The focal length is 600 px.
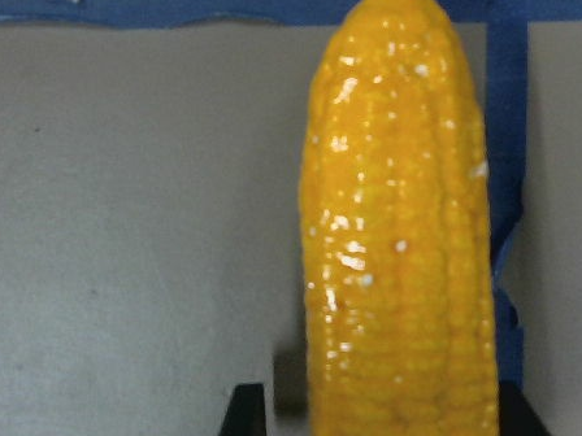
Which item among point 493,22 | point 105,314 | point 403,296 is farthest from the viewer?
point 105,314

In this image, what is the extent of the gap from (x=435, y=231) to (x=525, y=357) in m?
0.057

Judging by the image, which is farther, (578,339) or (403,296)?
(578,339)

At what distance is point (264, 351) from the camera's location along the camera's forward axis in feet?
0.521

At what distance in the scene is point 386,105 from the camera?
116mm

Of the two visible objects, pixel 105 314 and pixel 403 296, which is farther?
pixel 105 314

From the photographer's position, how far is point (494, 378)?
0.121 meters

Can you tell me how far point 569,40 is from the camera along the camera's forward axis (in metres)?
0.139

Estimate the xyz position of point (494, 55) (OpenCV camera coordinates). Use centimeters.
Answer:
(4.9, -4.0, 14.1)

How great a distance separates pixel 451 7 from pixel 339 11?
0.027 meters

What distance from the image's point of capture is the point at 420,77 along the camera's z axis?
0.117 metres

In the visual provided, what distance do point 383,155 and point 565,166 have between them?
56mm

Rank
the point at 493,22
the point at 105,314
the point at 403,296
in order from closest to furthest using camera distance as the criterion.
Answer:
the point at 403,296, the point at 493,22, the point at 105,314

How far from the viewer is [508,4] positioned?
13.9 cm

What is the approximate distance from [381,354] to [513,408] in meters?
0.035

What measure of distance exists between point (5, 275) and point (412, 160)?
0.373ft

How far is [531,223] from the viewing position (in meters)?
0.145

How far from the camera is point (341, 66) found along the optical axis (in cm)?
12.0

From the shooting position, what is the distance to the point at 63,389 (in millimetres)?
167

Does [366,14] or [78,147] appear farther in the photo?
[78,147]

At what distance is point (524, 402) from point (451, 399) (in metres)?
0.022

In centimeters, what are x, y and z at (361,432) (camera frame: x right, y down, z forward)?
(1.4, 4.2, 11.9)

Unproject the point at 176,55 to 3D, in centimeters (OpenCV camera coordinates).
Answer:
(-2.9, -4.1, 15.1)
